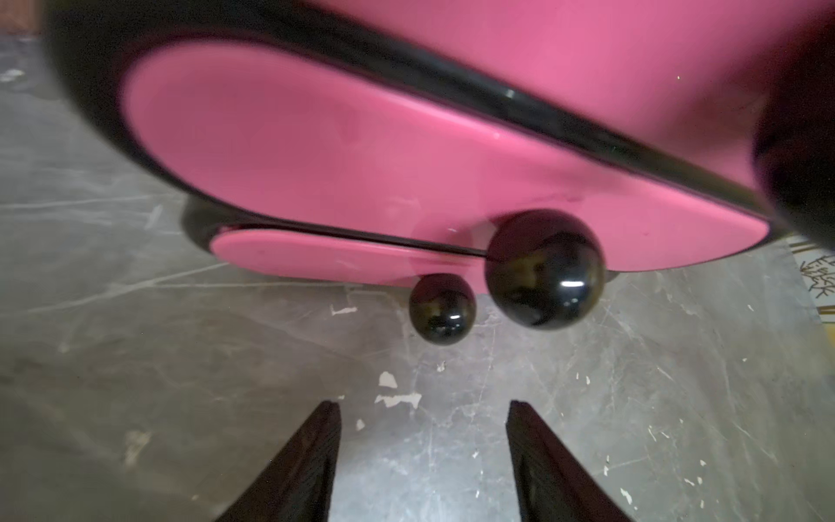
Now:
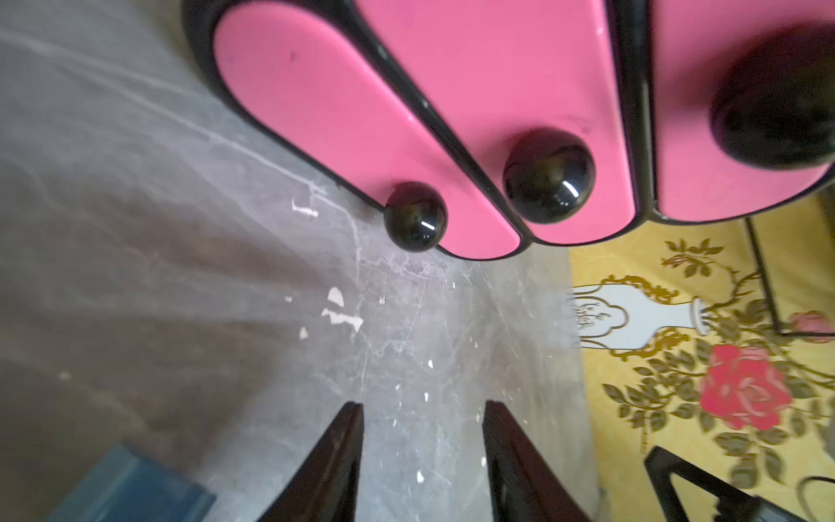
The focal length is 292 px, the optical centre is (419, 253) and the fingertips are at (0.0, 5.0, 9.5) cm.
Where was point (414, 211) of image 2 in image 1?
[432, 308]
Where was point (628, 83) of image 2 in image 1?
[593, 149]
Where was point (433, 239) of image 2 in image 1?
[460, 326]
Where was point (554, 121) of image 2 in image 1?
[525, 203]
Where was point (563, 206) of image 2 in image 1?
[568, 305]
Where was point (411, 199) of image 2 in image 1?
[428, 297]
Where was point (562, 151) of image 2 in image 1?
[537, 244]
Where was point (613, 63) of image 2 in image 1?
[548, 146]
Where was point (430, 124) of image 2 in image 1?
[407, 244]
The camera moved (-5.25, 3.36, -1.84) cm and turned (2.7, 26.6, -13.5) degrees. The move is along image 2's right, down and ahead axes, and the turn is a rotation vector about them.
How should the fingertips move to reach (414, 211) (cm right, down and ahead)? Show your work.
Match in image 1: (432, 308)
Lens distortion: small
With the camera's turn undone = (432, 308) rotated by (-2.7, -26.6, 13.5) degrees = (272, 313)
Disparity in x = 272 − 414 = -142 px
Pixels from centre = 272 − 419 = -147 px
Depth = (focal length × move right − pixels from centre × move ahead) ÷ disparity = (292 × (-5.25) − (-147) × (-1.84)) ÷ (-142) = (-1533 − 270.48) ÷ (-142) = -1803.48 ÷ (-142) = 12.7 cm
Right of the camera = (x − centre x) × depth ÷ focal length = (414 − 419) × 12.7 ÷ 292 = -0.2 cm
Down from the camera = (y − centre y) × depth ÷ focal length = (211 − 253) × 12.7 ÷ 292 = -1.8 cm
From the fingertips = (right, down, depth) − fingertips = (-0.2, -1.8, 12.7) − (0.0, 5.0, 9.5) = (-0.2, -6.8, 3.2) cm
Is that point where the fingertips would close? no
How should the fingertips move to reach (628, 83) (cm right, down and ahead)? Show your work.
Match in image 1: (593, 149)
Lens distortion: small
With the camera's turn undone = (593, 149) rotated by (-2.7, -26.6, 13.5) degrees = (454, 200)
Disparity in x = 454 − 628 = -174 px
Pixels from centre = 454 − 419 = 35 px
Depth = (focal length × move right − pixels from centre × move ahead) ÷ disparity = (292 × (-5.25) − 35 × (-1.84)) ÷ (-174) = (-1533 − (-64.4)) ÷ (-174) = -1468.6 ÷ (-174) = 8.4 cm
Right of the camera ≈ 6.1 cm
Down from the camera ≈ -4.6 cm
From the fingertips = (right, down, depth) − fingertips = (6.1, -4.6, 8.4) − (0.0, 5.0, 9.5) = (6.1, -9.6, -1.1) cm
Is that point where the fingertips would close? no
